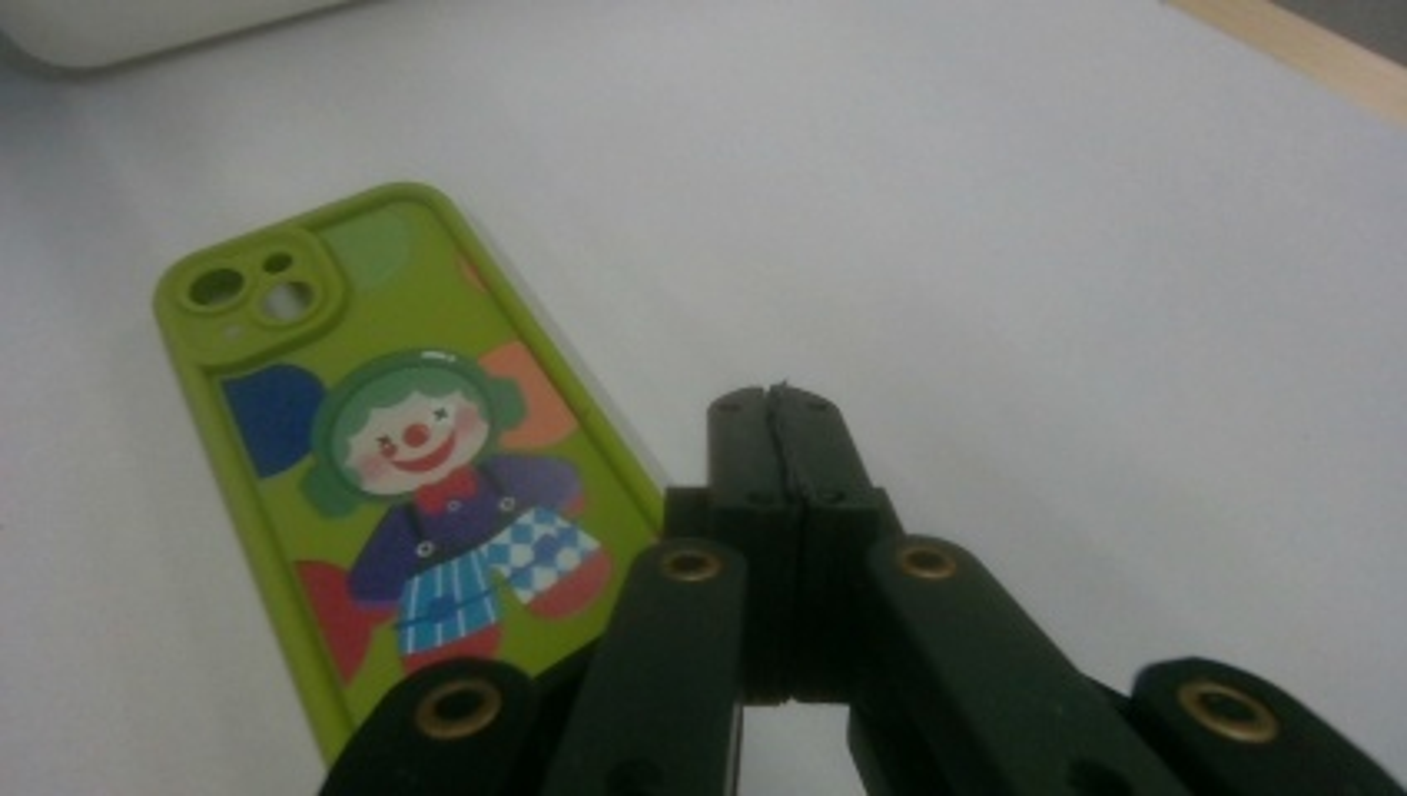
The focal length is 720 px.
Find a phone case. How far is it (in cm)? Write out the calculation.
Pixel: (443, 492)
Endpoints: (235, 516), (582, 383)
Size in the image = sqrt((582 - 235)**2 + (516 - 383)**2) = 372 px
Real size ~ 7.6 cm
Depth = focal length * real size / size in the image = 720 * 7.6 / 372 = 14.7 cm
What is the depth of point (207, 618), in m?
0.14
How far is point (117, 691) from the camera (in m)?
0.14
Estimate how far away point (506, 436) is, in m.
0.16
